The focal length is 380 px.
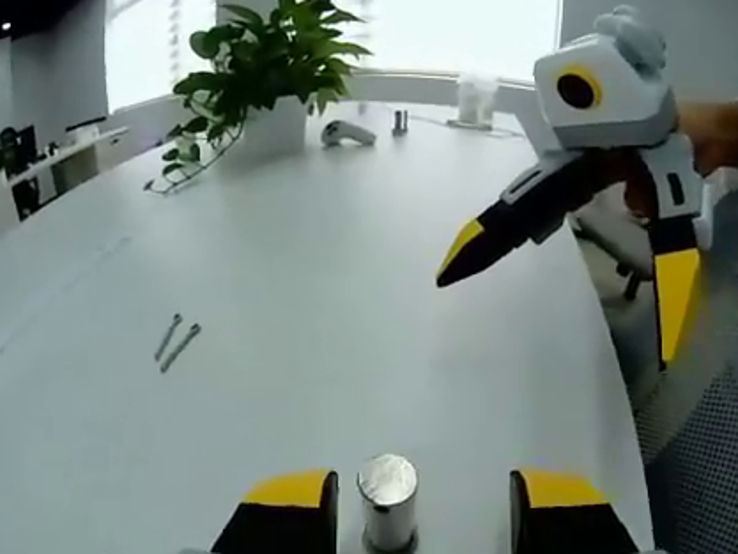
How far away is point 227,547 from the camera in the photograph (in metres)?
0.064

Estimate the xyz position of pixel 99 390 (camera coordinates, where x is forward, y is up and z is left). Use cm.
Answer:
(21.9, -7.7, 20.6)

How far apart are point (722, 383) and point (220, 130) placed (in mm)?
782

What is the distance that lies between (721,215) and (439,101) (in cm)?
221.2

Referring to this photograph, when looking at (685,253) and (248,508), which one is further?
(685,253)

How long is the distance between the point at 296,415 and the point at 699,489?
263 mm

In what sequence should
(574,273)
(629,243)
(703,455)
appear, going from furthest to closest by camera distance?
(629,243) > (574,273) > (703,455)

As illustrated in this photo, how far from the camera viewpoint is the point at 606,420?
0.188 m

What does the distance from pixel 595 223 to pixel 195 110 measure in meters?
1.310

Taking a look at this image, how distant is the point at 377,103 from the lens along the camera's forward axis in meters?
1.513

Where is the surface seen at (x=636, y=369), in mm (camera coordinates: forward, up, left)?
(231, -69, -207)

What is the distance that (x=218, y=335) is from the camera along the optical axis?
0.892ft

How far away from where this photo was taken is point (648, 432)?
19.7cm

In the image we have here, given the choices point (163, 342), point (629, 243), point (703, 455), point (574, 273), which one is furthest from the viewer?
point (629, 243)

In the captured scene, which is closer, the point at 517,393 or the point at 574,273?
the point at 517,393

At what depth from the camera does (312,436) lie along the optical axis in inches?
7.70

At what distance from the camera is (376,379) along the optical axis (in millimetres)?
231

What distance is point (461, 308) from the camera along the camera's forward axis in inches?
11.53

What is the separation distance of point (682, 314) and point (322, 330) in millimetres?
229

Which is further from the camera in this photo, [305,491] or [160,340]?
[160,340]

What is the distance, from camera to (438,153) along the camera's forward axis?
762mm

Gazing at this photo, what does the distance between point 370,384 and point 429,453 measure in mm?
60

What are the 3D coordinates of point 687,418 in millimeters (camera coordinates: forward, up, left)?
(172, -93, -215)
